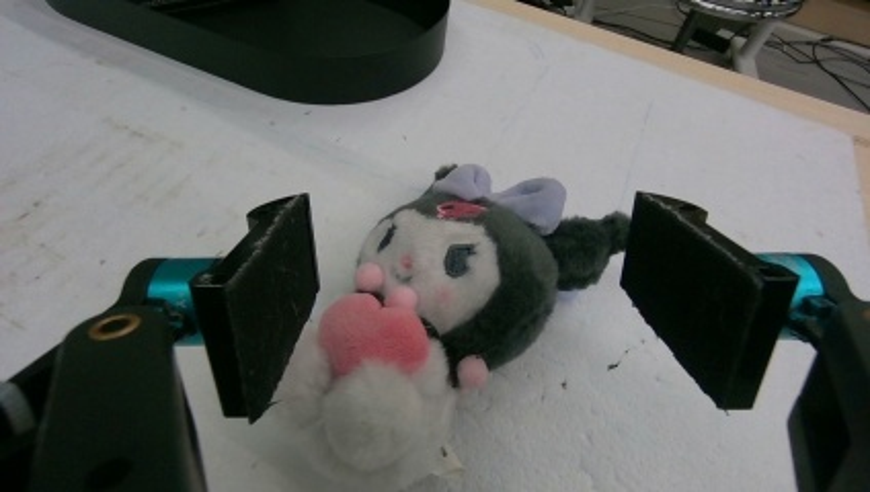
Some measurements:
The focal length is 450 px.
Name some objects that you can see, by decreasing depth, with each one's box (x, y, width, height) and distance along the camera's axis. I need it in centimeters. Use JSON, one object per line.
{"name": "black cable", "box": [765, 35, 105, 78], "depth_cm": 163.6}
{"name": "black oval tray", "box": [47, 0, 402, 105], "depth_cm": 28.7}
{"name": "plush toy", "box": [279, 166, 349, 324], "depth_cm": 13.0}

